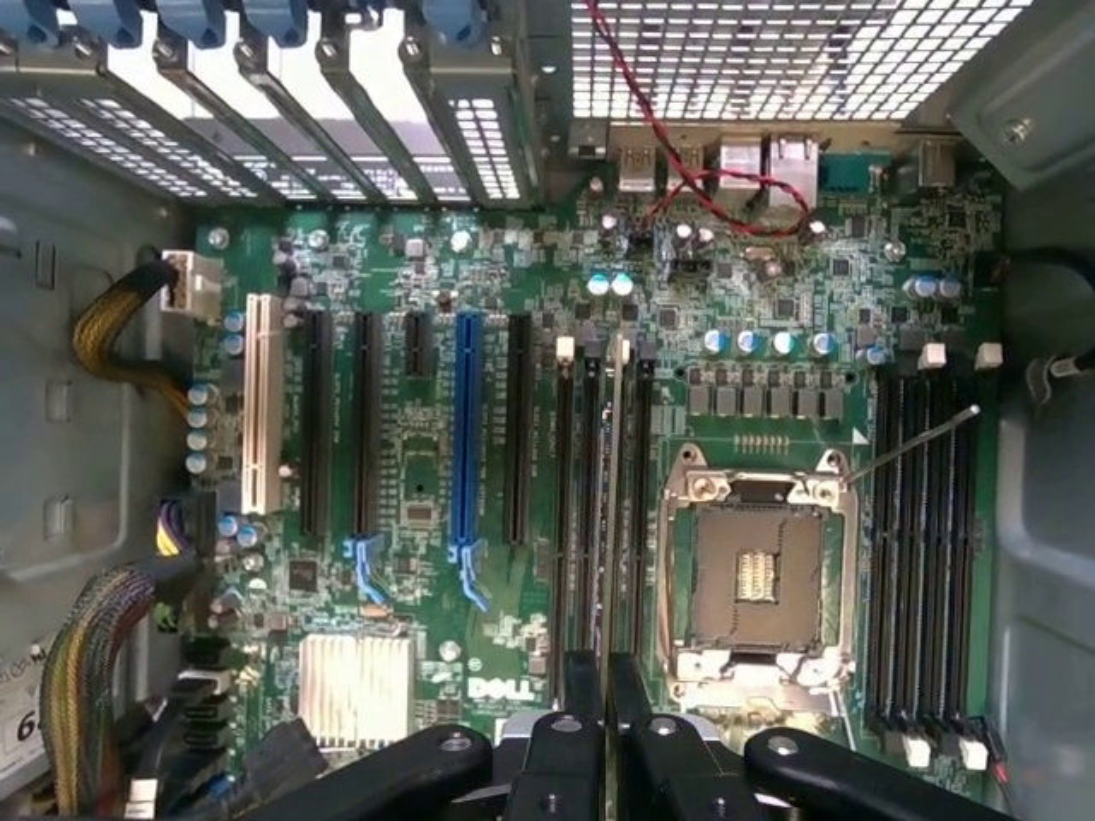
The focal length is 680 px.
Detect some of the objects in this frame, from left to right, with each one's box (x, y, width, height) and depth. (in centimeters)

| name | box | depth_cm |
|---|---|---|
| yellow black cable bundle | [39, 554, 159, 262] | 19.5 |
| yellow black cable bundle | [72, 260, 114, 156] | 20.8 |
| yellow black cable bundle | [156, 499, 37, 57] | 24.0 |
| green motherboard | [197, 156, 806, 609] | 26.8 |
| white expansion slot | [241, 294, 45, 221] | 26.0 |
| silver heatsink | [298, 635, 116, 114] | 26.6 |
| black RAM slot | [299, 311, 35, 224] | 26.8 |
| black RAM slot | [351, 313, 32, 224] | 26.5 |
| black RAM slot | [404, 311, 29, 67] | 26.4 |
| blue expansion slot | [448, 311, 40, 300] | 26.4 |
| black RAM slot | [503, 313, 33, 233] | 26.6 |
| black RAM slot | [575, 354, 27, 296] | 26.7 |
| black RAM slot | [628, 357, 27, 302] | 25.7 |
| black RAM slot | [866, 371, 34, 361] | 26.2 |
| black RAM slot | [891, 378, 36, 352] | 25.8 |
| black RAM slot | [919, 376, 34, 358] | 25.7 |
| black RAM slot | [944, 381, 35, 339] | 25.8 |

